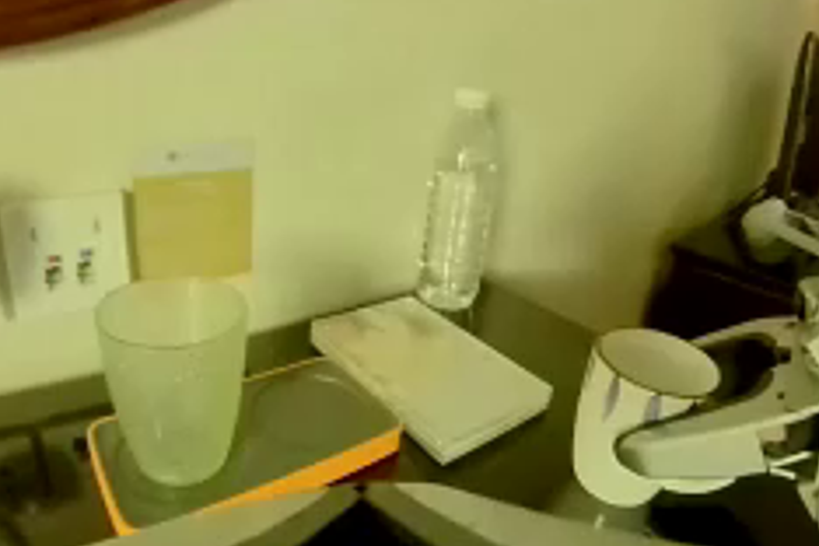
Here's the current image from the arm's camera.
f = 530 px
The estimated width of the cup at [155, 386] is 6.4 centimetres.
